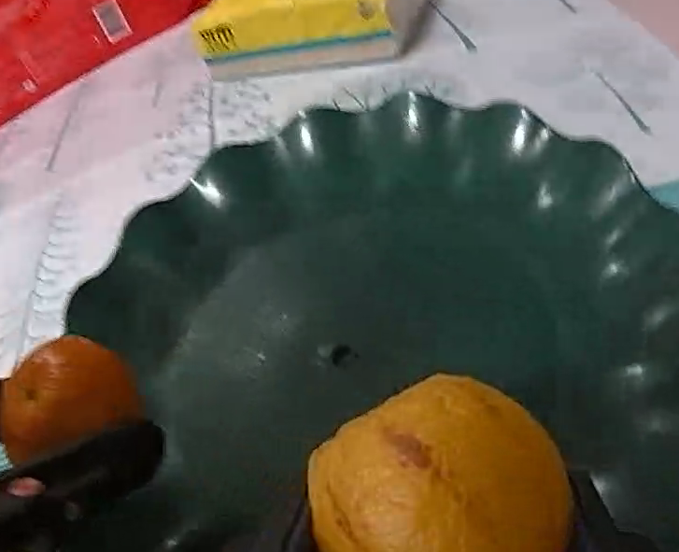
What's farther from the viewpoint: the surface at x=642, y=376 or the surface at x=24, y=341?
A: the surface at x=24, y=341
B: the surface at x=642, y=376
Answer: A
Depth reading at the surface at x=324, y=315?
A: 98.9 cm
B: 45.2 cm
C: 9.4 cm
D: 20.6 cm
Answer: D
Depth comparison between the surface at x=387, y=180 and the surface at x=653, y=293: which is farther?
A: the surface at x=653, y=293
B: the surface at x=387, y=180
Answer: B
